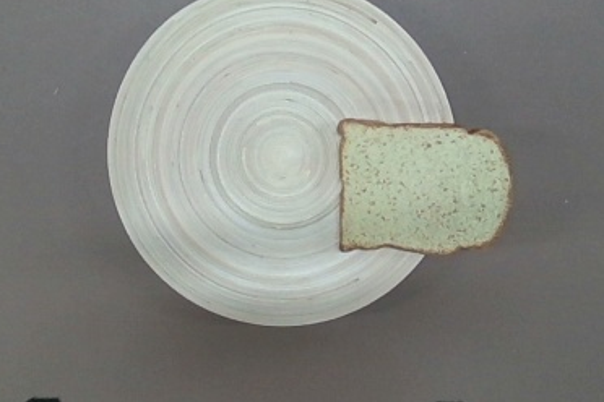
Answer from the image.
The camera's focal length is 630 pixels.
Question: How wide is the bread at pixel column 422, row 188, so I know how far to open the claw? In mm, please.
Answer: 137 mm or so.

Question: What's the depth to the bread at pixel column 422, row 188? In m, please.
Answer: 0.520 m from the camera.

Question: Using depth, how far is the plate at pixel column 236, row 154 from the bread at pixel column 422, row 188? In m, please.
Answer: I'd say 0.165 m.

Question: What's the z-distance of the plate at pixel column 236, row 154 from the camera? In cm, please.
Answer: The depth is 56.1 cm.

